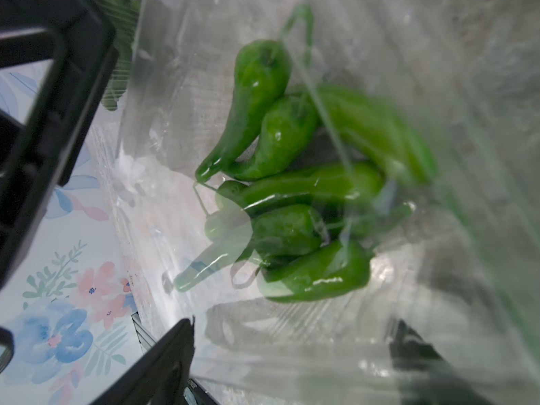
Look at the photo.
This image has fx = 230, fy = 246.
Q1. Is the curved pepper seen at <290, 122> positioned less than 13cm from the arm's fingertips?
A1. yes

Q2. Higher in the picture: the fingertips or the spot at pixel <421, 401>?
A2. the fingertips

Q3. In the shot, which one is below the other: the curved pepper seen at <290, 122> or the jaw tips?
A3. the jaw tips

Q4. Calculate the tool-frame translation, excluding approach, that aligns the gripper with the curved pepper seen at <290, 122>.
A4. left 0.4cm, then up 7.2cm

